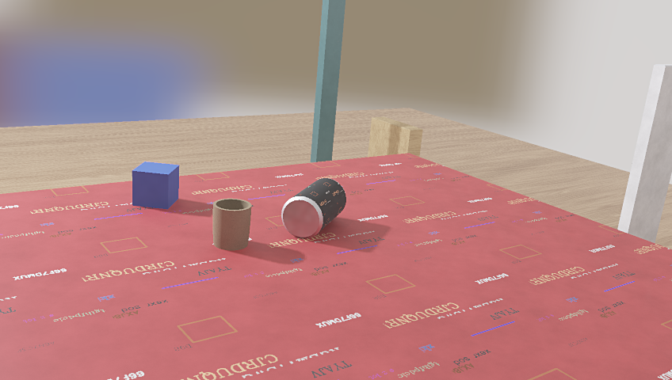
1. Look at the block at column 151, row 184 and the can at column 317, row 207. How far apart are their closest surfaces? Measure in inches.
7.8
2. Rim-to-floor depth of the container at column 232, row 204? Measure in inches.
2.2
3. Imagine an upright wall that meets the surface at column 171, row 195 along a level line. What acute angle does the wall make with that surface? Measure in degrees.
0
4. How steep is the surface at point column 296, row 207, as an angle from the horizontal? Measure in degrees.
90
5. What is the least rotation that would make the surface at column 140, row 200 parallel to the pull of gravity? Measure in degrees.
0
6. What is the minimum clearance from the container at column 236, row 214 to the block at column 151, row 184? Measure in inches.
5.7
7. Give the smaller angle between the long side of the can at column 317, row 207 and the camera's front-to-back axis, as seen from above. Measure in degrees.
17
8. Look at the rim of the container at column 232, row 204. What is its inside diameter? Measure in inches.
1.8
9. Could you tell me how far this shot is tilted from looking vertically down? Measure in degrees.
73
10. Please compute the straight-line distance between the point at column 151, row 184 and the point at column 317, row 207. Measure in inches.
11.1
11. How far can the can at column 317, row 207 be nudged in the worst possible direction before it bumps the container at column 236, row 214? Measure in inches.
2.3
